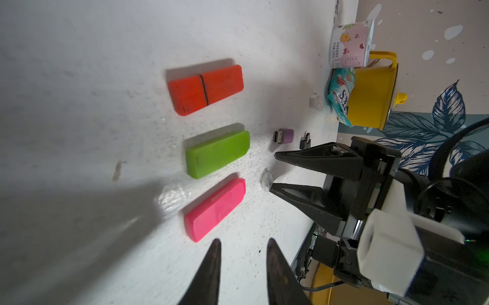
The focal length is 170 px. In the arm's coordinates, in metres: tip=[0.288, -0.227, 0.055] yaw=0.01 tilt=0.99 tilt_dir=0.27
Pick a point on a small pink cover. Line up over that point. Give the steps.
Small pink cover: pixel (204, 217)
Spot straight below the gripper: (203, 224)
Error right in the picture ≈ 0.001 m
Error up in the picture ≈ 0.004 m
Picture right, in the arm's axes = (cos(yaw), sin(yaw)) = (cos(0.01), sin(0.01)) = (1.000, 0.010)
Picture up, in the arm's axes = (-sin(yaw), cos(yaw)) = (-0.010, 1.000)
Move = error right · picture right + error up · picture up = 0.001 · (1.000, 0.010) + 0.004 · (-0.010, 1.000) = (0.001, 0.004) m
New position = tip + move = (0.288, -0.227) + (0.001, 0.004) = (0.289, -0.223) m
Length of the move = √(0.001² + 0.004²) = 0.004 m
Lined up already (within 0.02 m)? 0.004 < 0.02, so yes
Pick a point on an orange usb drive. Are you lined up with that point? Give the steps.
Orange usb drive: pixel (196, 91)
Spot straight below the gripper: (203, 224)
Error right in the picture ≈ -0.001 m
Error up in the picture ≈ 0.078 m
Picture right, in the arm's axes = (cos(yaw), sin(yaw)) = (cos(0.01), sin(0.01)) = (1.000, 0.010)
Picture up, in the arm's axes = (-sin(yaw), cos(yaw)) = (-0.010, 1.000)
Move = error right · picture right + error up · picture up = -0.001 · (1.000, 0.010) + 0.078 · (-0.010, 1.000) = (-0.002, 0.078) m
New position = tip + move = (0.288, -0.227) + (-0.002, 0.078) = (0.286, -0.149) m
Length of the move = √((-0.002)² + 0.078²) = 0.078 m
Lined up (within 0.02 m)? 0.078 ≥ 0.02, so no
